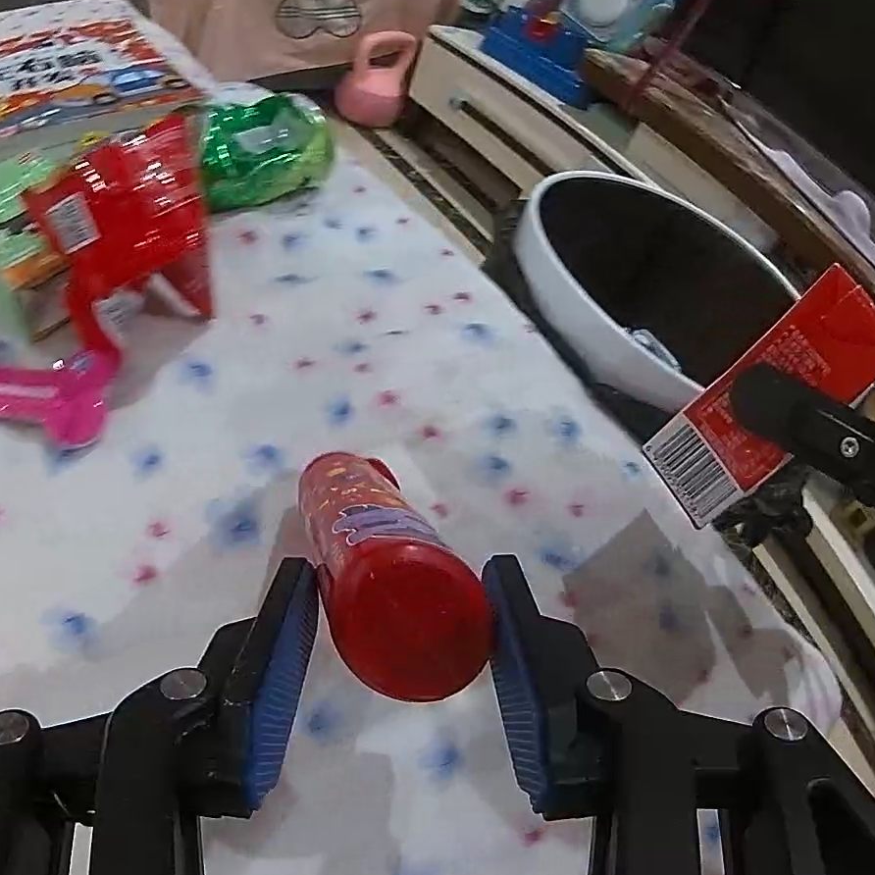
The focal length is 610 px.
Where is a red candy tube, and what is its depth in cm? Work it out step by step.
Pixel: (389, 591)
Opposite edges: (322, 599), (452, 552)
Apparent size = √((452 - 322)² + (599 - 552)²) = 138 px
True size ≈ 2.4 cm
Distance = focal length · true size / apparent size = 610 · 2.4 / 138 = 10.6 cm
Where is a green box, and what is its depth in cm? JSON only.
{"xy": [7, 237], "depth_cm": 19.2}
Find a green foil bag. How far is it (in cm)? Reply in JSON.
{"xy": [262, 154], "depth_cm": 27.3}
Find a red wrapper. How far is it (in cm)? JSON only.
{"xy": [129, 218], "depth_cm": 16.6}
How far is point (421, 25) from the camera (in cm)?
129.5
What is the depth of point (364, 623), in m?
0.100
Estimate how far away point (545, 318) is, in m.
0.269
